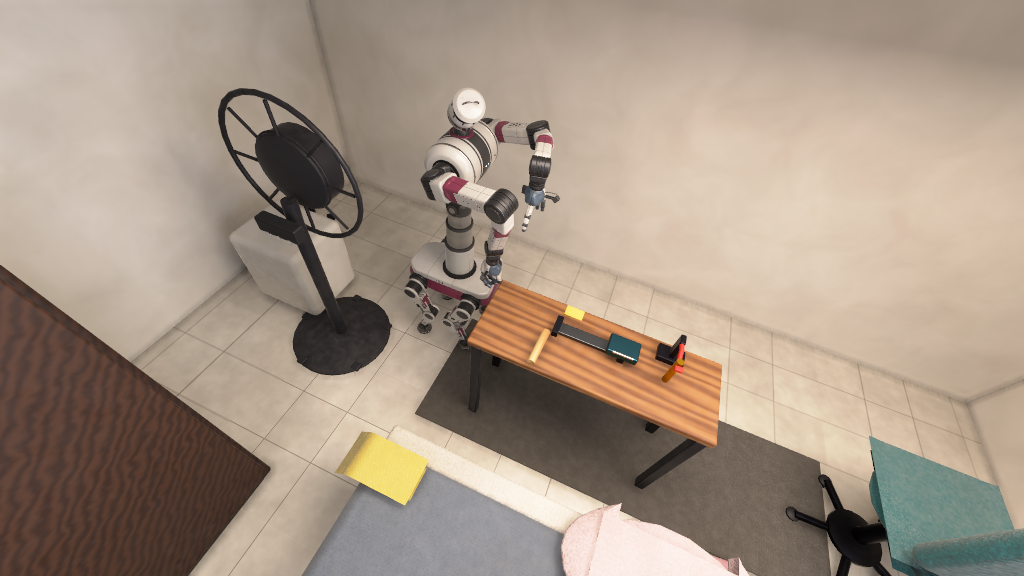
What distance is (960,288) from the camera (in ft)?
7.263

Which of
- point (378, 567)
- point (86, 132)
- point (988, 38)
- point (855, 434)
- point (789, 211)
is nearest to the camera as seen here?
point (378, 567)

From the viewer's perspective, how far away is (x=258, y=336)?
8.194ft

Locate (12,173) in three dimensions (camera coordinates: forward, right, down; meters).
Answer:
(1.594, -2.028, -0.465)

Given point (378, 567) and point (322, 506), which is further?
point (322, 506)

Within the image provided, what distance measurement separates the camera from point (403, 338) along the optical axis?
2594mm

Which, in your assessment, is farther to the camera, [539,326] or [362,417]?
[362,417]

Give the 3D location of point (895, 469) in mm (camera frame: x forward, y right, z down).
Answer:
(1764, 1723, 816)

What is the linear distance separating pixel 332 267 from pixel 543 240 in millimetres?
1583

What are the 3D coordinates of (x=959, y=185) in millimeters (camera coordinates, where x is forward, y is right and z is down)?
(1891, 2155, -494)

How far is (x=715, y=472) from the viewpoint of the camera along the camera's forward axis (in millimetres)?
2233

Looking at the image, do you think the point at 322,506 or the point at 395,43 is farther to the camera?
the point at 395,43

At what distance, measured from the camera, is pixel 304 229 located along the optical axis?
6.081 feet

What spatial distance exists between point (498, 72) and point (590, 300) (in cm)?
165.9

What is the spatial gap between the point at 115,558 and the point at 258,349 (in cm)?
125.3

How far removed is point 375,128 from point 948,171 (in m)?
3.432

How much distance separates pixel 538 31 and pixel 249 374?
2.568 m

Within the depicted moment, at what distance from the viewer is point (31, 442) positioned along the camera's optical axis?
985 mm

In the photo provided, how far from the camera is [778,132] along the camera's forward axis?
203.0cm

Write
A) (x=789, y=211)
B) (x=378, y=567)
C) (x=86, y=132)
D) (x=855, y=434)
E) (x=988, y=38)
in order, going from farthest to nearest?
(x=855, y=434)
(x=789, y=211)
(x=86, y=132)
(x=988, y=38)
(x=378, y=567)

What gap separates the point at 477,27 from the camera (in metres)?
2.245

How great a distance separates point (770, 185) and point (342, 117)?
304.7cm

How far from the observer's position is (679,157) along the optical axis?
2.313 metres
